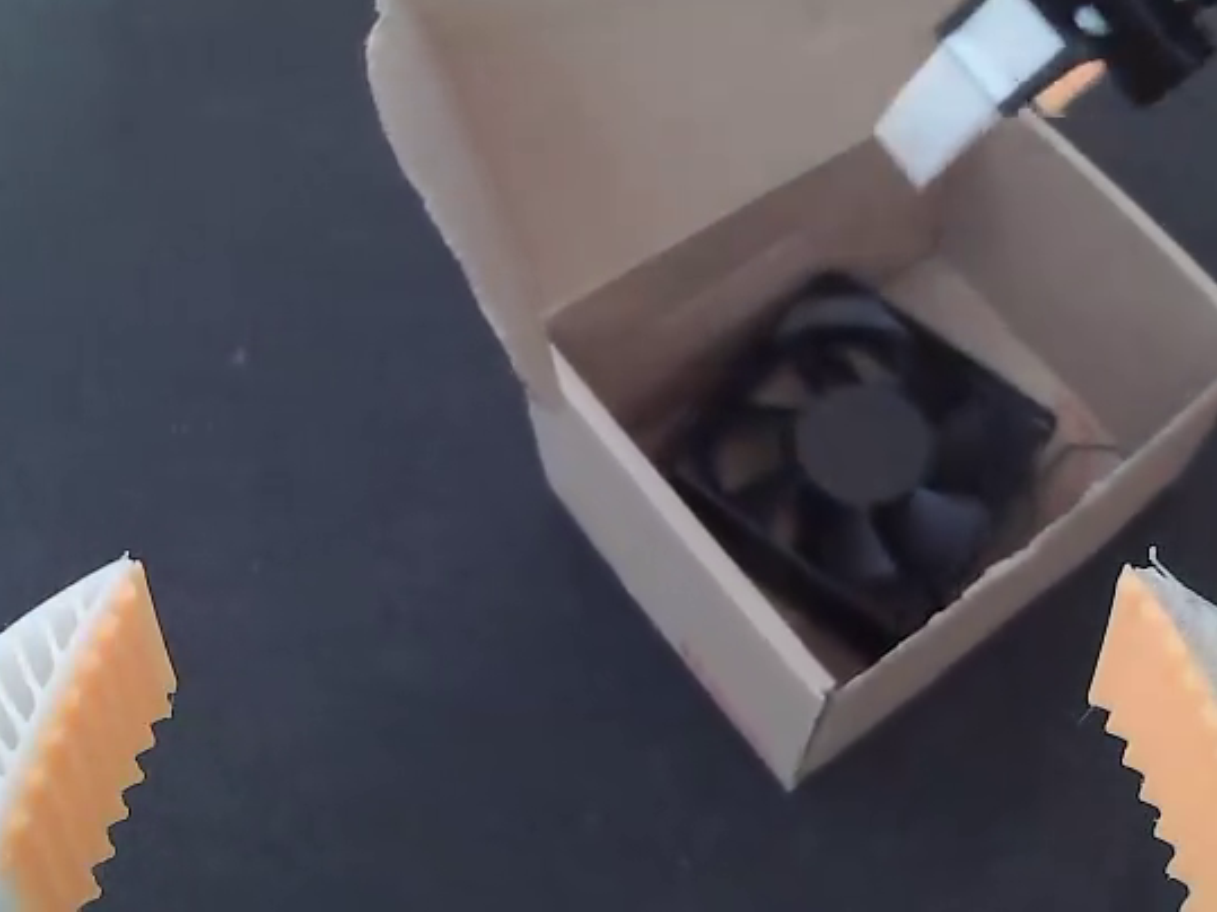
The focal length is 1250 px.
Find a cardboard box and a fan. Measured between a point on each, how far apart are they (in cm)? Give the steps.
Cardboard box: at (646, 37), depth ≈ 32.7 cm
Fan: at (859, 459), depth ≈ 34.8 cm
Difference in the image plane ≈ 13.0 cm
Depth difference = 34.8 - 32.7 = 2.1 cm
Distance = √(difference in the image plane² + depth difference²) = √(13.0² + 2.1²) = 13.2 cm
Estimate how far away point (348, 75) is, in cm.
50.8
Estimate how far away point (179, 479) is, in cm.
40.4
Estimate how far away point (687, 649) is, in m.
0.364
